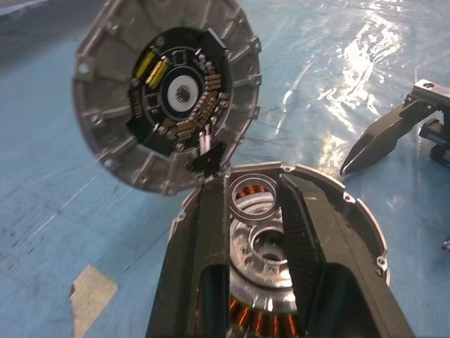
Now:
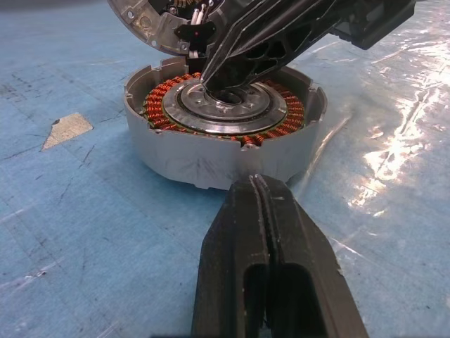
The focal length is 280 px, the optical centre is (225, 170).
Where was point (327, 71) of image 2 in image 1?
[317, 118]
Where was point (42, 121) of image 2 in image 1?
[54, 293]
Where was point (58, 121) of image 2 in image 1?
[73, 288]
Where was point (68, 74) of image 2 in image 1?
[51, 200]
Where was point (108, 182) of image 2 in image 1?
out of view
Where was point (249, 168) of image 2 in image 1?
out of view
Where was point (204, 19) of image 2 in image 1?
[212, 140]
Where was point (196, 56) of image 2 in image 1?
[211, 179]
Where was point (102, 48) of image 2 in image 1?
[71, 143]
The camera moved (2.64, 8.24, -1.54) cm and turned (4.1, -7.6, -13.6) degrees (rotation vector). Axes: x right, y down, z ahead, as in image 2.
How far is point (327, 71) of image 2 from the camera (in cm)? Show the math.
Match in image 1: (317, 118)
Lens distortion: small
Corrected for the turn = (317, 118) rotated by (-4.1, 7.6, 13.6) degrees = (367, 165)
Disparity in y = 165 − 71 = 94 px
Pixels from centre = 165 − 170 = -5 px
Depth = (focal length × move down − pixels from centre × move ahead) / disparity = (280 × 8.24 − (-5) × (-1.54)) / 94 = (2307.2 − 7.7) / 94 = 2299.5 / 94 = 24.5 cm
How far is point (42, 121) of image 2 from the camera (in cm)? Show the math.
Match in image 1: (54, 293)
Lens distortion: small
Corrected for the turn = (54, 293) rotated by (-4.1, 7.6, 13.6) degrees = (73, 269)
Disparity in y = 269 − 121 = 148 px
Pixels from centre = 269 − 170 = 99 px
Depth = (focal length × move down − pixels from centre × move ahead) / disparity = (280 × 8.24 − 99 × (-1.54)) / 148 = (2307.2 − (-152.46)) / 148 = 2459.66 / 148 = 16.6 cm
